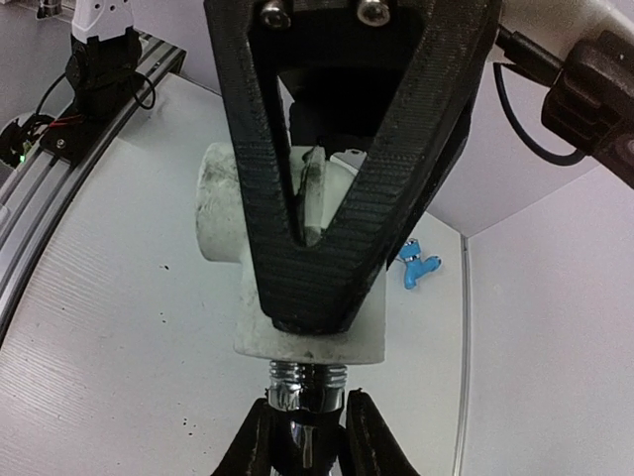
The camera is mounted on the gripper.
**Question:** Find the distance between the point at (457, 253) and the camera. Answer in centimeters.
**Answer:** around 71.4 centimeters

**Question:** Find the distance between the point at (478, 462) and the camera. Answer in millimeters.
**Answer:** around 483 millimeters

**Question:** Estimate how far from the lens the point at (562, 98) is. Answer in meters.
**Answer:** around 0.075 meters

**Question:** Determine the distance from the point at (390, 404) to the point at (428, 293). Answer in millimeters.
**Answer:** around 228 millimeters

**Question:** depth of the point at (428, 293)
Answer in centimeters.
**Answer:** around 61.3 centimeters

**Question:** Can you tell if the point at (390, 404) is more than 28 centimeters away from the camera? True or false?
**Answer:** true

